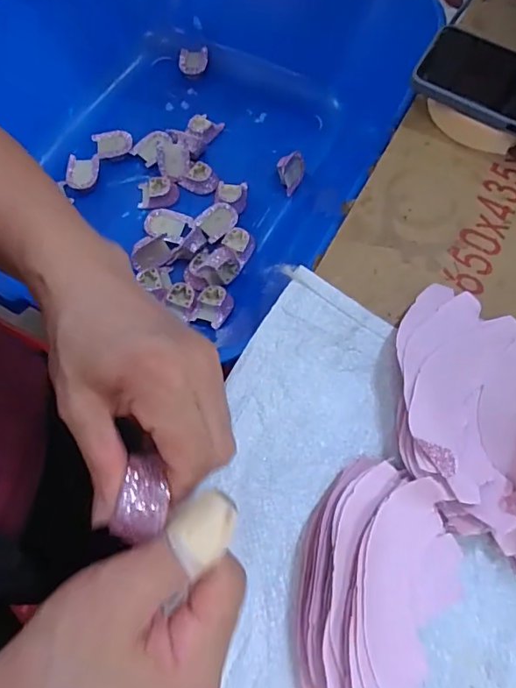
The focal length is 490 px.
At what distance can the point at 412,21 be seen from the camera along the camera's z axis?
701 mm

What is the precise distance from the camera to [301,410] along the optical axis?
346 mm

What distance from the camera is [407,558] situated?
297 millimetres

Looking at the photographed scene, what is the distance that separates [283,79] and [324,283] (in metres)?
0.493

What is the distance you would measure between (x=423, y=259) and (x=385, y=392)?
110 mm

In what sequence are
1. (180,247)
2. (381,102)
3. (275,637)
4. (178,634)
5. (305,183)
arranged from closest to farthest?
(178,634) < (275,637) < (180,247) < (305,183) < (381,102)

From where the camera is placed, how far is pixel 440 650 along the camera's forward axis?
1.015 feet

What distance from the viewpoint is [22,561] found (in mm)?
332

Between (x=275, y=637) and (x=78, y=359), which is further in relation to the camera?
(x=275, y=637)

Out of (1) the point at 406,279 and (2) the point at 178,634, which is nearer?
(2) the point at 178,634

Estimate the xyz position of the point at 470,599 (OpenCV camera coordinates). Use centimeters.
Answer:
(12.4, 14.8, 31.8)

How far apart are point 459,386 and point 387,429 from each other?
0.055 meters

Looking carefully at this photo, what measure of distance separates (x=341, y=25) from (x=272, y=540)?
80.5 cm

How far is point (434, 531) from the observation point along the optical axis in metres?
0.309

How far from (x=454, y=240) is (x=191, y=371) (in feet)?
0.893

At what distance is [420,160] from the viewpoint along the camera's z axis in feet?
1.347

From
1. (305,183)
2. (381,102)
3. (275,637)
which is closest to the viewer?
(275,637)

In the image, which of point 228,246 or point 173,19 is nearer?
point 228,246

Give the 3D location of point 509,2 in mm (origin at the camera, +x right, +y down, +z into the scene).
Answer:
(248, -339, 475)

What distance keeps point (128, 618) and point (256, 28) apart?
962mm

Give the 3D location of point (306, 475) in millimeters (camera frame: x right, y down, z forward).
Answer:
(30, 84, 334)

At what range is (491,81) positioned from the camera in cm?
48.7

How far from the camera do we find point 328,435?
34.3 cm
